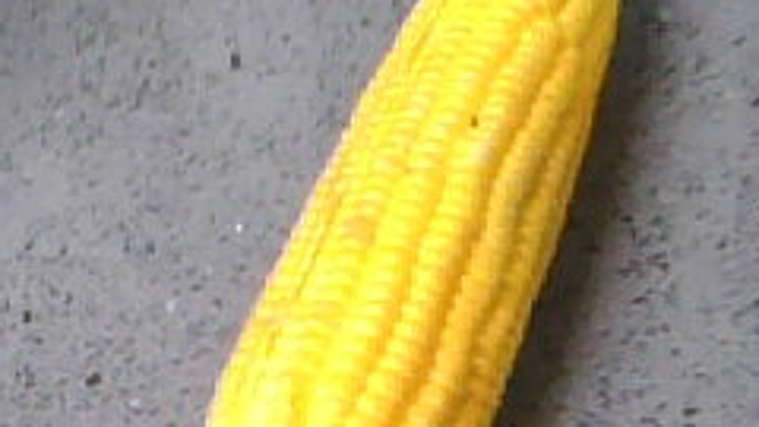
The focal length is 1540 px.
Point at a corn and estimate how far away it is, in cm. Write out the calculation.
Position in the image: (358, 390)
Edges: (322, 173), (543, 275)
Span in the image = √((543 − 322)² + (275 − 173)²) = 243 px
Physical span ≈ 4.8 cm
Distance from the camera = focal length × physical span / span in the image = 1540 × 4.8 / 243 = 30.4 cm
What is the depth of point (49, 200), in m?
0.387
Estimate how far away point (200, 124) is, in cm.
38.9
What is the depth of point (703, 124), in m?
0.350
